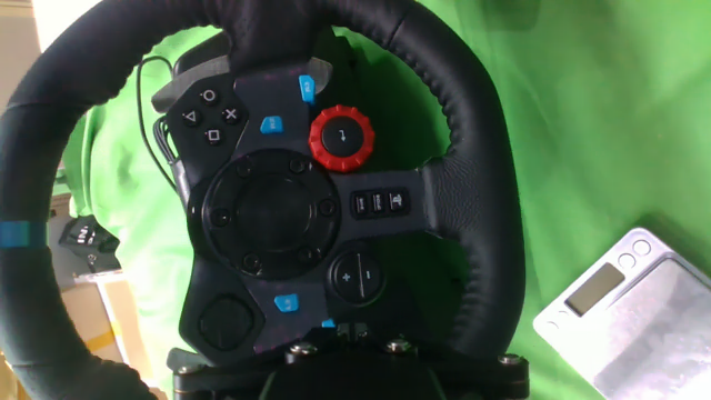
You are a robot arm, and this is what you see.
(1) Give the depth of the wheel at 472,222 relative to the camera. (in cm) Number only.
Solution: 26.0
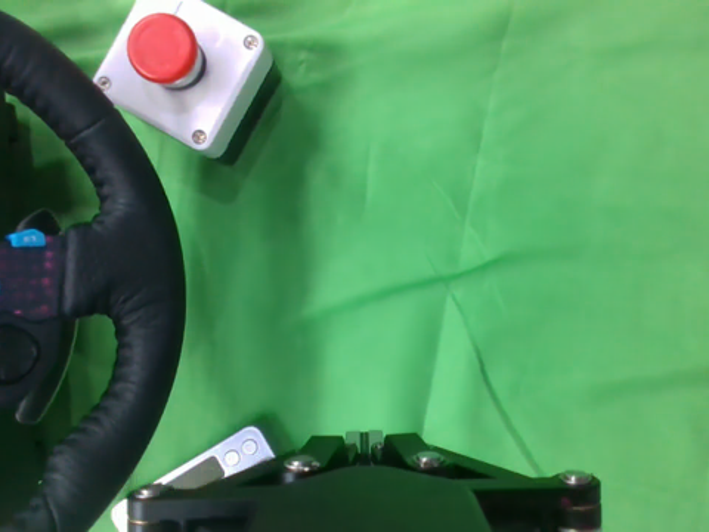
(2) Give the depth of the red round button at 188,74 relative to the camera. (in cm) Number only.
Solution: 33.5
